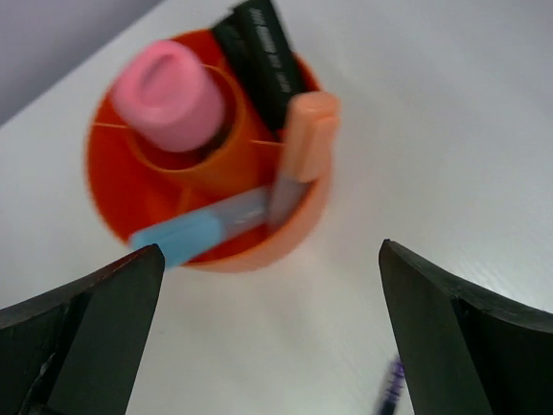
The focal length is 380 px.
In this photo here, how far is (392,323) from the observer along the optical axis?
5.32 inches

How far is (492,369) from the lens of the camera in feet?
0.227

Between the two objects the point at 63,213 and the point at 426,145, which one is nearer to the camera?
the point at 426,145

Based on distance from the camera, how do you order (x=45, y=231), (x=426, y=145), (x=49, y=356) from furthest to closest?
1. (x=45, y=231)
2. (x=426, y=145)
3. (x=49, y=356)

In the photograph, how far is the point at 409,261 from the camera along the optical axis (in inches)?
4.60

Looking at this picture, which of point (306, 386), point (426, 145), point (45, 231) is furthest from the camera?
point (45, 231)

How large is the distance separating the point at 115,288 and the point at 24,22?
0.334 m

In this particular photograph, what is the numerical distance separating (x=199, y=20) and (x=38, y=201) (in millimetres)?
225

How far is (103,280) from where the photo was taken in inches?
4.10

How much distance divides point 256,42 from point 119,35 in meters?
0.232

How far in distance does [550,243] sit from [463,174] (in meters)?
0.072

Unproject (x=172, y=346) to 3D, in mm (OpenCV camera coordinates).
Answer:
(-78, 104, 286)

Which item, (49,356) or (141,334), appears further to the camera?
(141,334)

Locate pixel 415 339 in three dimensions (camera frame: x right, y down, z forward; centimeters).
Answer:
(4.1, 3.9, 11.0)

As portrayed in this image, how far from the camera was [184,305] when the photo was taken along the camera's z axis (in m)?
0.292

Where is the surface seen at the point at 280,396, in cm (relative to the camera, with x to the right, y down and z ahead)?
(0.3, 13.0, 26.2)

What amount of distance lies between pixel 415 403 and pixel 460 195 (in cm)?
19.5

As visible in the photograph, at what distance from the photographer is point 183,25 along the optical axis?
1.182ft

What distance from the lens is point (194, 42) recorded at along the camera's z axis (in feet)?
0.830

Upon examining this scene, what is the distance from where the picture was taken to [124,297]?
11.4 centimetres

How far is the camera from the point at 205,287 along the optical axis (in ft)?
0.958

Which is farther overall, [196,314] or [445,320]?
[196,314]

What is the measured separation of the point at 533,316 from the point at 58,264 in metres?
0.345
